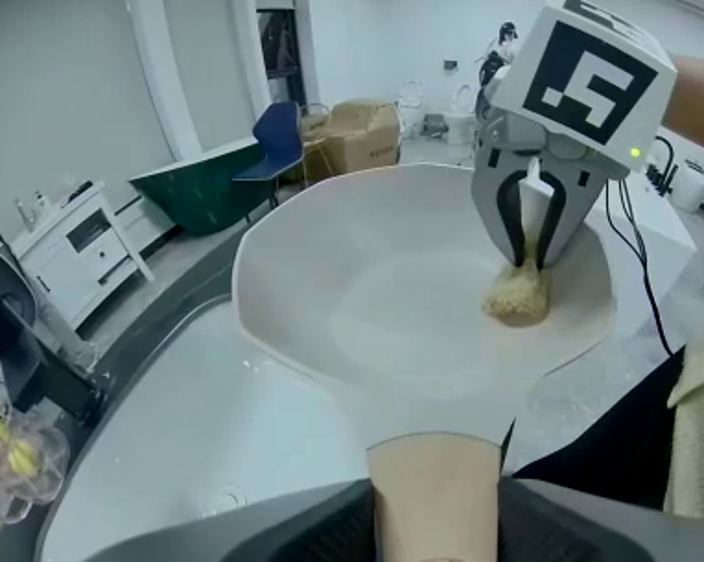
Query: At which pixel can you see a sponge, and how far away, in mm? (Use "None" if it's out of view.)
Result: (x=520, y=297), 208mm
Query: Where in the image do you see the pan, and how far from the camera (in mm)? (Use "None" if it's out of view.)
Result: (x=371, y=312), 281mm
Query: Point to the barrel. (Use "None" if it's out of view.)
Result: None
